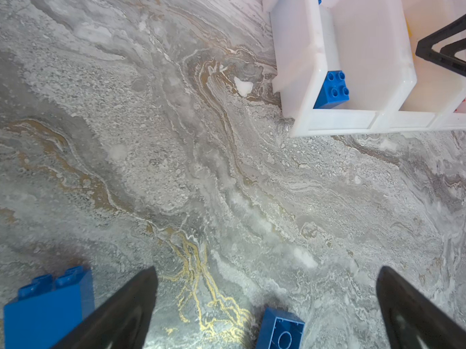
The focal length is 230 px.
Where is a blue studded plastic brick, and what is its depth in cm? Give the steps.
Location: (281, 327)
Edge pixels: (259, 331), (300, 341)
Span in the image = √((300 − 259)² + (341 − 331)²) = 42 px
Real span ≈ 3.7 cm
Distance from the camera = focal length × real span / span in the image = 230 × 3.7 / 42 = 20.3 cm
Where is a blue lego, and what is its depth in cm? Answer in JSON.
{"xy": [51, 306], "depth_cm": 12.7}
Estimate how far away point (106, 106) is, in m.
0.181
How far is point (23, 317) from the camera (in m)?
0.122
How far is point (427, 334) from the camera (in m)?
0.066
